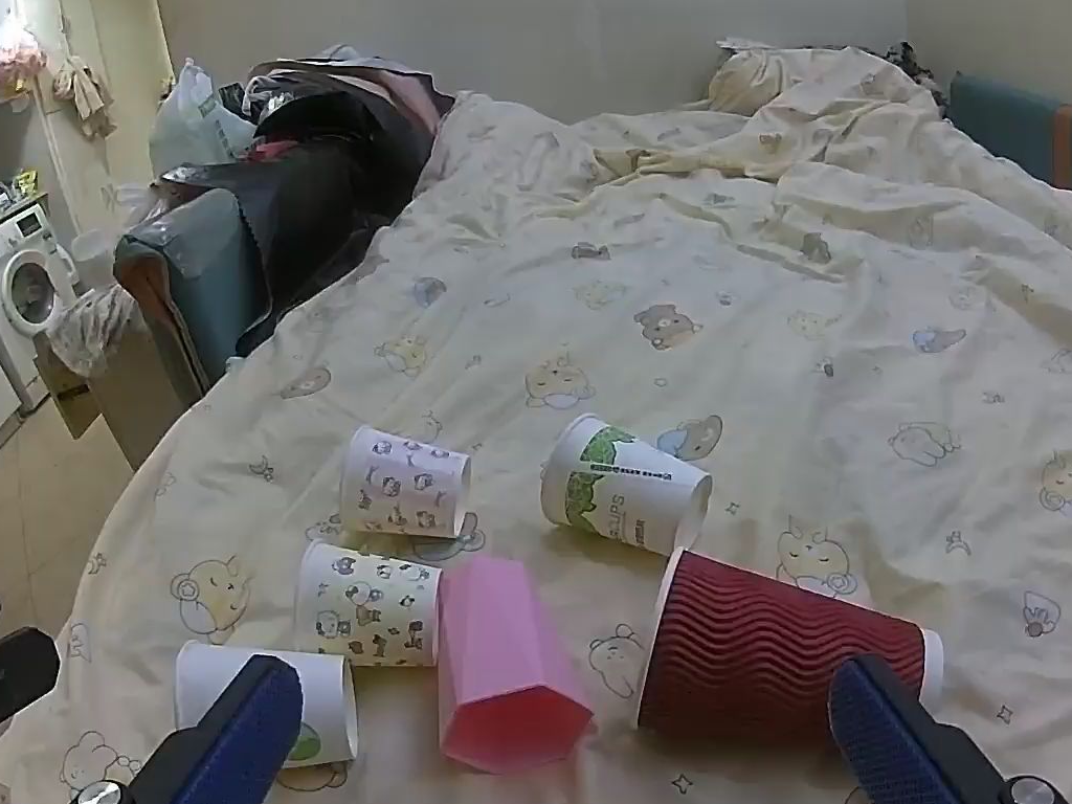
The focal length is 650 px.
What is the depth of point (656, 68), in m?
1.40
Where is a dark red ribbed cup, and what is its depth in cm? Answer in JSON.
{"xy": [744, 657], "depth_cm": 24.2}
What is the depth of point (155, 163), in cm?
100.4
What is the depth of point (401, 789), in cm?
27.0
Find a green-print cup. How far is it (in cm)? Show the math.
Pixel: (617, 487)
Opposite edges: (611, 538), (640, 440)
Apparent size = √((640 - 611)² + (538 - 440)²) = 102 px
Real size ≈ 5.8 cm
Distance from the camera = focal length · real size / apparent size = 650 · 5.8 / 102 = 37.0 cm
